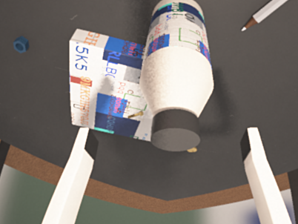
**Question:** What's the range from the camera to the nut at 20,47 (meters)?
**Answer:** 0.251 m

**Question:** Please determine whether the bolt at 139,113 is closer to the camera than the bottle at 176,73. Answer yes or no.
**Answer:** no

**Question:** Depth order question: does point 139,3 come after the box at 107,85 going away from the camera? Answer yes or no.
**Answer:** no

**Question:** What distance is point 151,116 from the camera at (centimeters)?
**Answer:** 31.6 cm

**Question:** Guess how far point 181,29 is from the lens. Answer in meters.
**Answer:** 0.151 m

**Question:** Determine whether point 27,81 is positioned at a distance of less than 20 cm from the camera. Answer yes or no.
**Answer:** no

